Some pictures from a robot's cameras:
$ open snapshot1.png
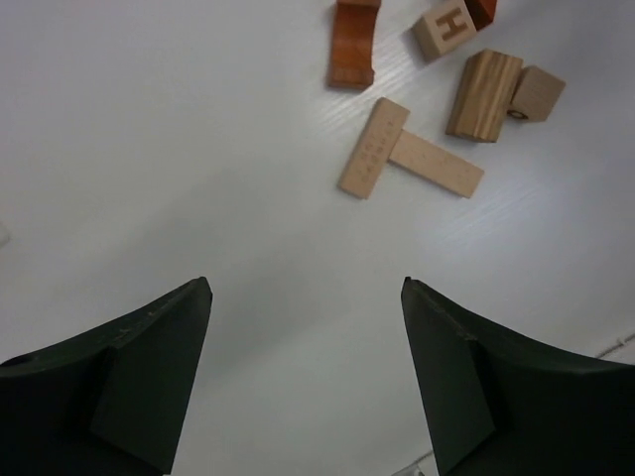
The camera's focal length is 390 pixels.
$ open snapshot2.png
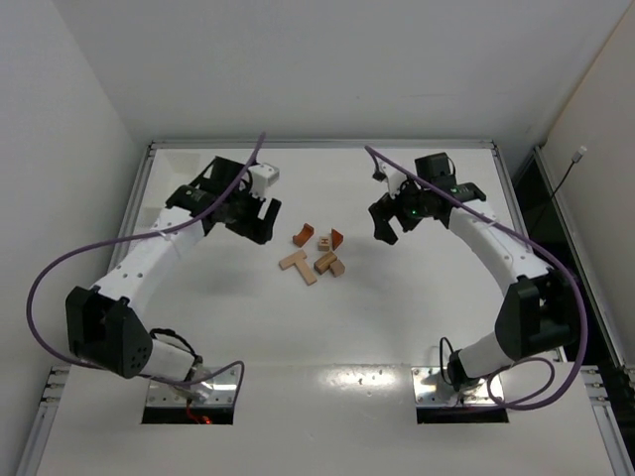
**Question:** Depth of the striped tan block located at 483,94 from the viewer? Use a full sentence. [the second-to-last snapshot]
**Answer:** The camera sees the striped tan block located at 483,94 at a depth of 27.3 cm.

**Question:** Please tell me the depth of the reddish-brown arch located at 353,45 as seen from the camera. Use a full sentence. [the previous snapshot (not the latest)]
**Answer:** From the lens, the reddish-brown arch located at 353,45 is about 27.6 cm away.

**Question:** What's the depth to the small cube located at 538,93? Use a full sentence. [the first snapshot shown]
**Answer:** The small cube located at 538,93 sits 27.5 cm from the camera.

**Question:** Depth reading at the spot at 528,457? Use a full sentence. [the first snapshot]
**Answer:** Along the camera's viewing axis, the spot at 528,457 is 6.4 cm out.

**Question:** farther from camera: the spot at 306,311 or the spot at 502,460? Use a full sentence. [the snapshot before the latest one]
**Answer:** Between the spot at 306,311 and the spot at 502,460, the more distant from the lens is the spot at 306,311.

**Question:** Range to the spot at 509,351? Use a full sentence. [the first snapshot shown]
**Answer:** Looking through the camera, the spot at 509,351 is about 7.6 cm away.

